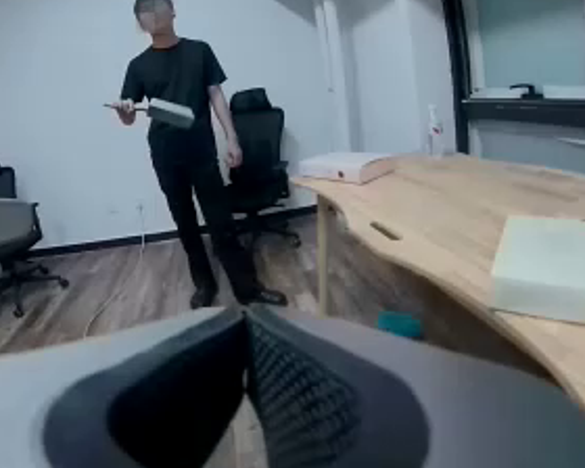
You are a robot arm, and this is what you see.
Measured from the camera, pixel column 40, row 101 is 202 cm away.
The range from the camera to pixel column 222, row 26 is 216 cm.
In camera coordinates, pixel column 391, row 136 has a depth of 201 cm.
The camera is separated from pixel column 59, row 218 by 244 cm.
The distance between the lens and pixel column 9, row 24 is 167 cm.
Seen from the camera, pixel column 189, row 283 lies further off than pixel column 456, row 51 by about 60 cm.
